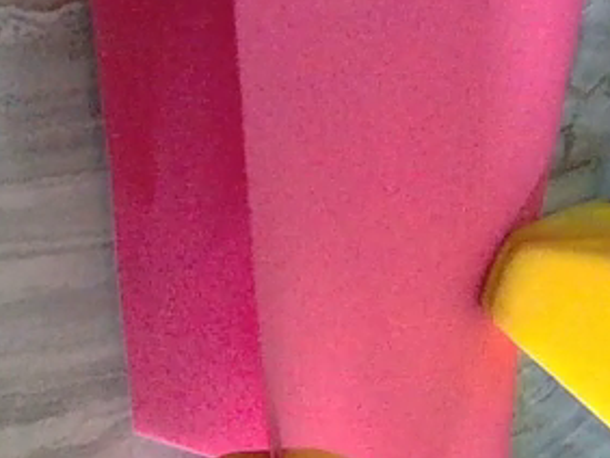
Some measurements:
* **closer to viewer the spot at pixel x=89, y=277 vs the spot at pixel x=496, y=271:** spot at pixel x=89, y=277
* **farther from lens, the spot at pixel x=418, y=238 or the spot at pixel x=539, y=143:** spot at pixel x=539, y=143
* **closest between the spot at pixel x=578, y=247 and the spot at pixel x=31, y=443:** spot at pixel x=31, y=443
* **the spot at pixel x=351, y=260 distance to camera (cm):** 11.2
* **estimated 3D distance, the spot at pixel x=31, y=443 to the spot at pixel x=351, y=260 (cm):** 4.6
